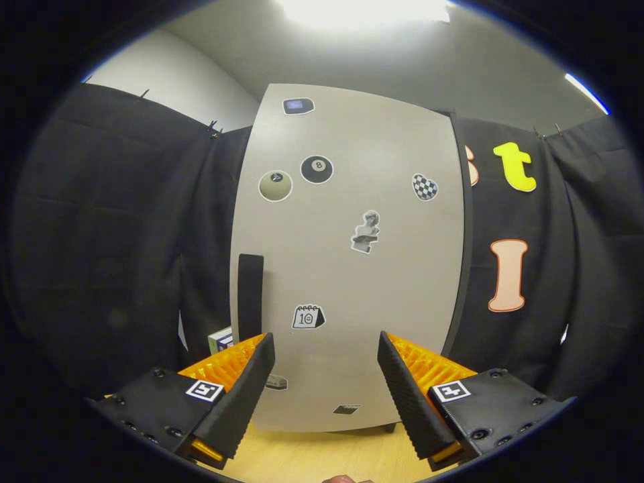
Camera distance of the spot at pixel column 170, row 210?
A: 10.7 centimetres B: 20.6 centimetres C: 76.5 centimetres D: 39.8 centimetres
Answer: C
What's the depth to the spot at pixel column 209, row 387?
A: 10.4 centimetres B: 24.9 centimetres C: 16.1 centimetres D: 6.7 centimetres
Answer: D
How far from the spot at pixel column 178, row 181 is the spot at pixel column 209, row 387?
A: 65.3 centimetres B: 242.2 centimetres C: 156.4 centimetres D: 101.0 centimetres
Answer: D
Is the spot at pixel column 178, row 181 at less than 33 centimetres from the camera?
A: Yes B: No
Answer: B
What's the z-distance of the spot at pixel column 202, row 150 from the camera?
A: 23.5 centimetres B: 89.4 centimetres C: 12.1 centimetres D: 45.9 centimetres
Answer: B
